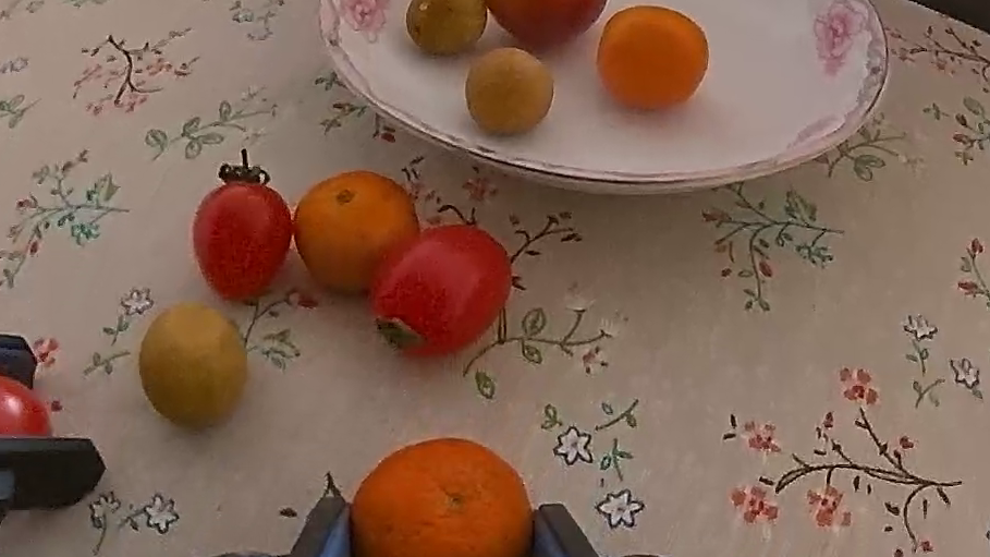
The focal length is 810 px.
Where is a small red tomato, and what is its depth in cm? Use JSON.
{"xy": [439, 292], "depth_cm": 18.2}
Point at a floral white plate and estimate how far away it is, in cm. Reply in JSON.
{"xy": [796, 37], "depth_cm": 24.4}
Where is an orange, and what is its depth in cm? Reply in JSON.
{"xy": [444, 513], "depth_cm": 13.2}
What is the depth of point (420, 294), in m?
0.182
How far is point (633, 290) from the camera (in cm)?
20.5
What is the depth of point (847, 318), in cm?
19.4
